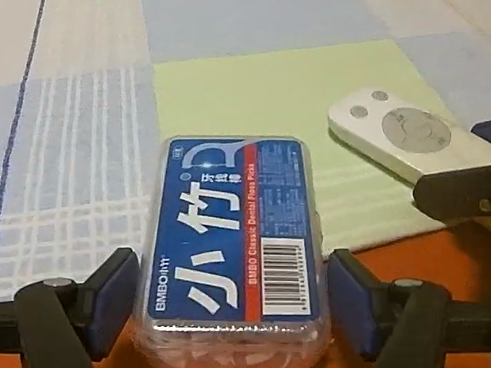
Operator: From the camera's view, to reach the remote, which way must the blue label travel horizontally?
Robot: Right
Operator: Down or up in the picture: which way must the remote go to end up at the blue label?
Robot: Down
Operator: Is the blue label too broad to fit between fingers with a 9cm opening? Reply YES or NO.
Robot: NO
